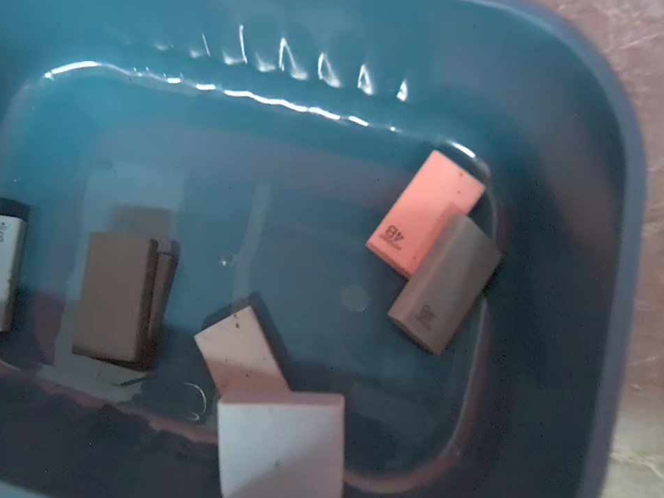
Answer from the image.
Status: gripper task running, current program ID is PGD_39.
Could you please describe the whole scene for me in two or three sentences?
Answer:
A glossy teal tub or bin is seen from above, with several small block-shaped items that look like erasers lying inside it. They come in pinkish, brown, grey-brown and whitish colours, and some of them overlap. A mottled pale surface is visible outside the tub on the right.
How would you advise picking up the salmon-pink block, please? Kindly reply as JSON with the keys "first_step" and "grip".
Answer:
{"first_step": "Move aside the grey-brown block that is resting over part of it", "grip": "Hold it gently by its two long sides"}
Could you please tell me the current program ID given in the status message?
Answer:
The current program ID is PGD_39.
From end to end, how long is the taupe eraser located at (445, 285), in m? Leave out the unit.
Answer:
0.046
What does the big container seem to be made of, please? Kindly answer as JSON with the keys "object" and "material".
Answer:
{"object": "container", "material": "plastic"}
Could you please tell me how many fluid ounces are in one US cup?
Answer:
8 US fluid ounces.
